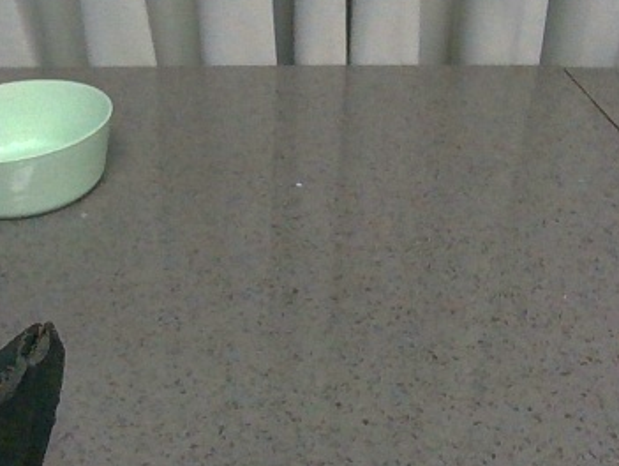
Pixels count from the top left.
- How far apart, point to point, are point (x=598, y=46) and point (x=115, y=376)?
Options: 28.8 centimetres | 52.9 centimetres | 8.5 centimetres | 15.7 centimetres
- 52.9 centimetres
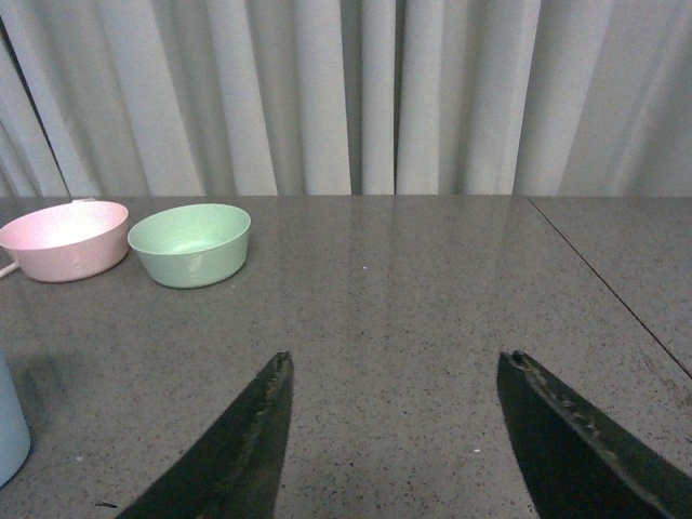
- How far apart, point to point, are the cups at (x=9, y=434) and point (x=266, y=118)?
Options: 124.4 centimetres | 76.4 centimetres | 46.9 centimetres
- 46.9 centimetres
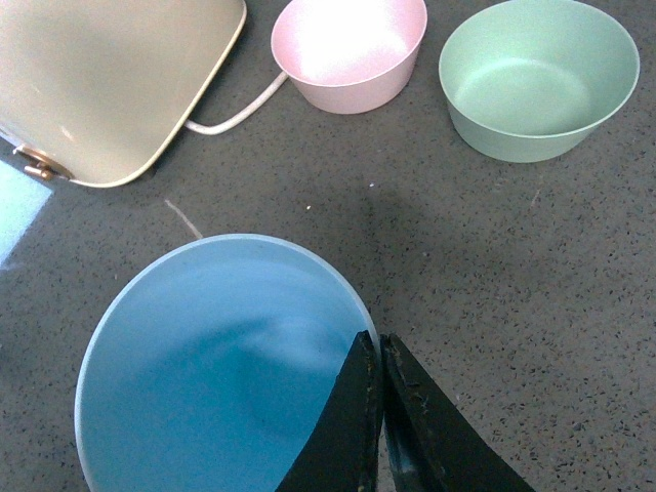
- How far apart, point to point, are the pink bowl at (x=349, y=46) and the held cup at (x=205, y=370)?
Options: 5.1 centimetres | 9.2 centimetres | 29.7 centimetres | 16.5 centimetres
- 29.7 centimetres
